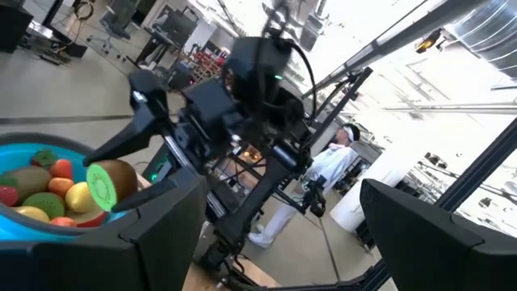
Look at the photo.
Aligning the TCP with the blue bowl near (20, 227) requires a shift to the left.
In the left-right direction, the strawberry near (60, 170) is displaced from the claw by 32 centimetres to the left.
Looking down the gripper's axis, the fingertips are behind the strawberry near (60, 170) by 26 centimetres.
On the wrist cam picture, the blue bowl near (20, 227) is away from where the fingers aim, vertically, by 12 centimetres down.
Looking down the gripper's axis, the fingertips are behind the blue bowl near (20, 227) by 14 centimetres.
